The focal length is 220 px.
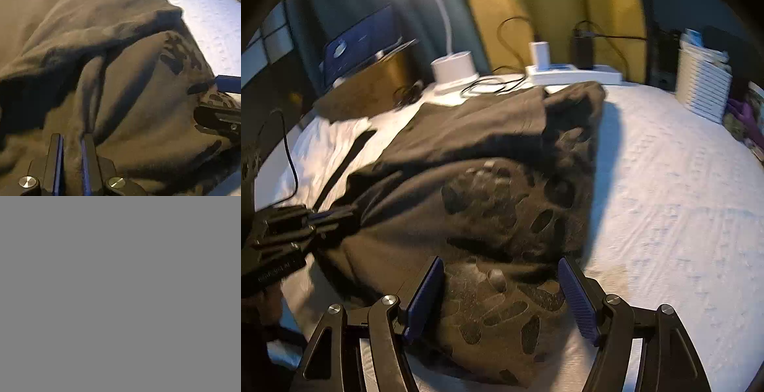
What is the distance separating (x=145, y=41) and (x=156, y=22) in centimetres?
3.1

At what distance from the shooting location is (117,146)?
136 millimetres

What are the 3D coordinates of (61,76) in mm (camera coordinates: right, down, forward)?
(-42, -15, 148)

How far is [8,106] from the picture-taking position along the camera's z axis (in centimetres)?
12.6

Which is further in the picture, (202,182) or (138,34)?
(138,34)

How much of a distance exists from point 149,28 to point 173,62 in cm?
4.0

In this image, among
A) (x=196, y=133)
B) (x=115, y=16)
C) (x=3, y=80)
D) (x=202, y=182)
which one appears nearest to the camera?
(x=3, y=80)

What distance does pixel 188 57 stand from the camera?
20.7 centimetres

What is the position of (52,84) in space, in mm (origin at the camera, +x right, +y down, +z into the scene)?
(-47, -10, 144)

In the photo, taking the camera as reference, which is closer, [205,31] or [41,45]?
[41,45]

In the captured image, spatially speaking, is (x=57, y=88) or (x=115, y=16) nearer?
(x=57, y=88)

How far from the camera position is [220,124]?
16.4 centimetres

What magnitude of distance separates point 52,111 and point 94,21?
99mm

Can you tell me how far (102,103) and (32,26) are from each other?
0.377ft

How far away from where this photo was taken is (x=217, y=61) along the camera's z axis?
0.281m

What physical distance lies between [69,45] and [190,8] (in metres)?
0.303

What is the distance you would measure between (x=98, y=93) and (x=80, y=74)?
2.0 centimetres

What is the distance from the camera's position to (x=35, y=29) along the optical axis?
0.624 feet

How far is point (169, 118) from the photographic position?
16.4 centimetres

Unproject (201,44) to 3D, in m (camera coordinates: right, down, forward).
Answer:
(0.123, -0.075, 0.294)

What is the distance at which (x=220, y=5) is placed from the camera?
432 mm

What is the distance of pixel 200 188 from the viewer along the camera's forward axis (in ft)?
0.458

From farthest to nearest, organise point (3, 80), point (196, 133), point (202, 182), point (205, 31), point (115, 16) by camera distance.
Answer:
point (205, 31), point (115, 16), point (196, 133), point (202, 182), point (3, 80)
